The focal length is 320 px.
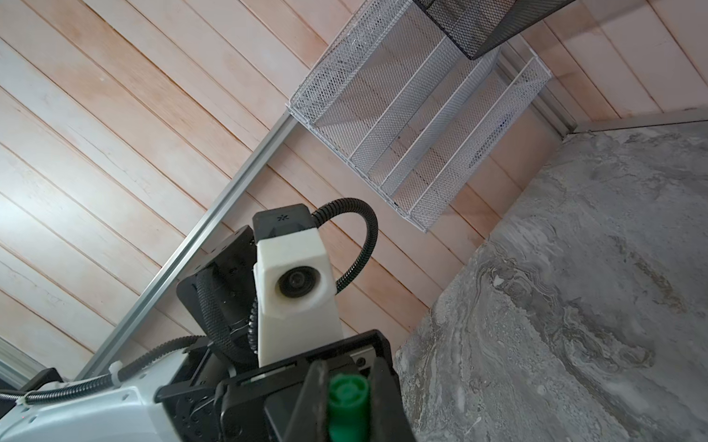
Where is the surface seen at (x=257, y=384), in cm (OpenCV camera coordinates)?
(-5.0, 7.8, 16.6)

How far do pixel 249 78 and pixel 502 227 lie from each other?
0.544 m

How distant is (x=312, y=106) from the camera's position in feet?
1.554

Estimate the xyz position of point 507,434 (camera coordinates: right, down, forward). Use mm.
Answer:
(171, 222, 373)

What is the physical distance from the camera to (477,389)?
0.437 m

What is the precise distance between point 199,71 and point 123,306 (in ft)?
1.479

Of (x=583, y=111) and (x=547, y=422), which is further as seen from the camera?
(x=583, y=111)

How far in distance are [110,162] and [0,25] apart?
277 millimetres

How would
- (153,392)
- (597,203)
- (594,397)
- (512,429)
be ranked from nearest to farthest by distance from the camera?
(153,392) < (594,397) < (512,429) < (597,203)

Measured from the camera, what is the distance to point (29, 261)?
0.574 meters

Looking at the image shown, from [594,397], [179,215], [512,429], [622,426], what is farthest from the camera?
[179,215]

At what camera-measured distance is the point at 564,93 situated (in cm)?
59.8

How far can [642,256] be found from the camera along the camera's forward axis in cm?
36.9

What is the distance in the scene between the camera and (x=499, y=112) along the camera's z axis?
1.754 ft

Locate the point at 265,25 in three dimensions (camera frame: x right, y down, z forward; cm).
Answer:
(-16.6, -34.3, 55.7)

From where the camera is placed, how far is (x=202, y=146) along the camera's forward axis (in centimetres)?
58.2

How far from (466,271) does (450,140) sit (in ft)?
0.763

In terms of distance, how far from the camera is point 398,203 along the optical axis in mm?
562

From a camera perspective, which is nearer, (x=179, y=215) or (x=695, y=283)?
(x=695, y=283)

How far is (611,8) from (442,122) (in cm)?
26.0

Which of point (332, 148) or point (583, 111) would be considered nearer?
point (332, 148)

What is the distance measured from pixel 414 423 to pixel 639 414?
0.922 feet

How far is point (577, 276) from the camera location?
418 mm
